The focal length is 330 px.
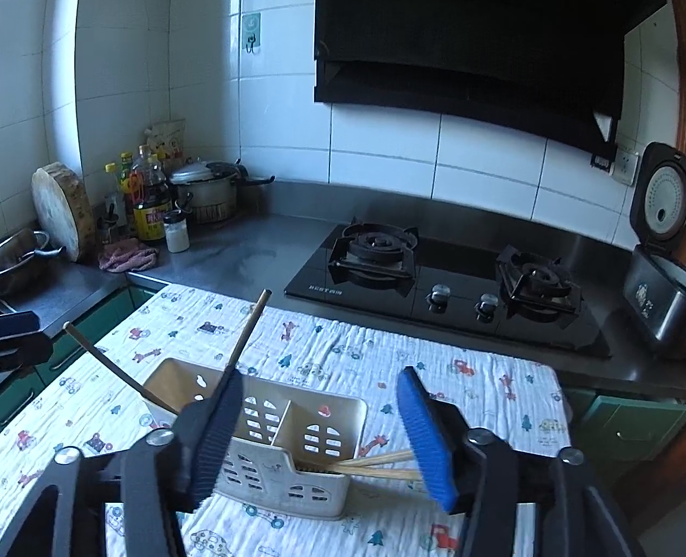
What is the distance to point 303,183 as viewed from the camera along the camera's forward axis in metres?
1.059

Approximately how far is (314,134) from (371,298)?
0.599 meters

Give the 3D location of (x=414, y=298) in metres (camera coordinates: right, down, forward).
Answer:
(0.154, 0.043, 0.708)

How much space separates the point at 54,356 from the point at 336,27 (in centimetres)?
110.1

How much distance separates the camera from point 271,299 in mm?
672

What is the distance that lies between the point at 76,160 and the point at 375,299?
3.225 feet

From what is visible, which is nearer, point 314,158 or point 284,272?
point 284,272

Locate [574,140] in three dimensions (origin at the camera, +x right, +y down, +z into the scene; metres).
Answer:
(0.662, -0.392, 0.717)

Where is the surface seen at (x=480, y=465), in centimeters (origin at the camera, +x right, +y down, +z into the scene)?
(3.6, 4.6, 7.0)

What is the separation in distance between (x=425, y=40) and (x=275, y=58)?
483 mm

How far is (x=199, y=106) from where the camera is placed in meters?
1.027

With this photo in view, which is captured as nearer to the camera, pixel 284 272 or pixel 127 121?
pixel 284 272

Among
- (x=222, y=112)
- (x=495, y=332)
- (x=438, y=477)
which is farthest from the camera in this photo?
(x=222, y=112)

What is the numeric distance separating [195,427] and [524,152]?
3.419ft

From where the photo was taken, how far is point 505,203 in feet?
3.042

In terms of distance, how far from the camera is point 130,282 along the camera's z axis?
75.0cm

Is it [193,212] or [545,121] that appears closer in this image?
[545,121]

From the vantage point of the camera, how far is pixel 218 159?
111.3cm

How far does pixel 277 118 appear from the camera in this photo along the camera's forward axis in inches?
39.10

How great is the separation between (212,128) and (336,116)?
470 mm

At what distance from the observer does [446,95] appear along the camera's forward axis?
78.3 cm

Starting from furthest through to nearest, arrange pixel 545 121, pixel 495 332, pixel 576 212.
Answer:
pixel 576 212, pixel 545 121, pixel 495 332

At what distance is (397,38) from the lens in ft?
2.323
